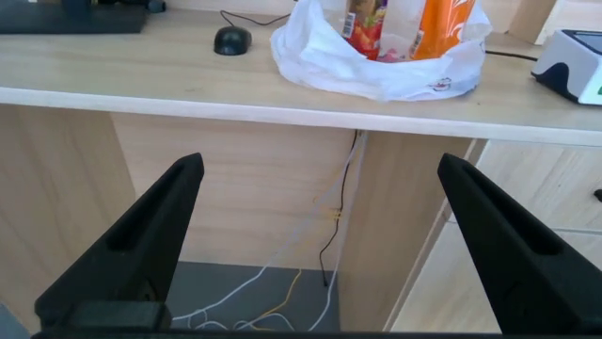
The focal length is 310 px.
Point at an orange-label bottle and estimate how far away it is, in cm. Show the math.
Location: (423, 50)
Edges: (422, 22), (461, 35)
Span in pixels = √((461 - 422)² + (35 - 22)²) = 41 px
Actual span ≈ 5.5 cm
Depth = focal length · actual span / span in pixels = 310 · 5.5 / 41 = 41.6 cm
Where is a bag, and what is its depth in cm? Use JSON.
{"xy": [321, 62], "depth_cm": 30.5}
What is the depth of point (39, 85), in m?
0.343
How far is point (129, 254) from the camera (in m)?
0.079
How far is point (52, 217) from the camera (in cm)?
72.8
